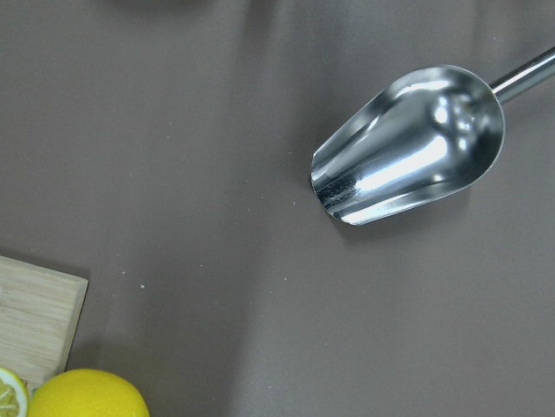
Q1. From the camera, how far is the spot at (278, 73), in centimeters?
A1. About 35.1cm from the camera.

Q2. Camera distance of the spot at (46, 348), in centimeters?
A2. About 31.9cm.

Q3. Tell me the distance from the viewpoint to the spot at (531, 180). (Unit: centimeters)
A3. Estimated at 33.9cm.

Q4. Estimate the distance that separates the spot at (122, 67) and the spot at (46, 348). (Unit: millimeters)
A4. Roughly 241mm in a straight line.

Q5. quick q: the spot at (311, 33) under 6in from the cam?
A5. nope

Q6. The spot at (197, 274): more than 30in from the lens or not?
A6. nope

